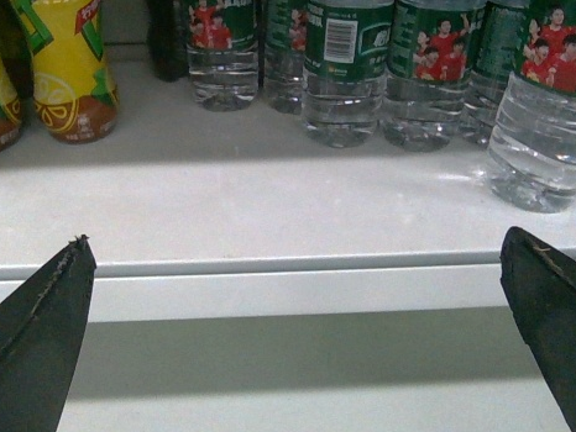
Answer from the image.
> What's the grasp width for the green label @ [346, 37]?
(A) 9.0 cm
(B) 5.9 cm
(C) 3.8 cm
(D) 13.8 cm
B
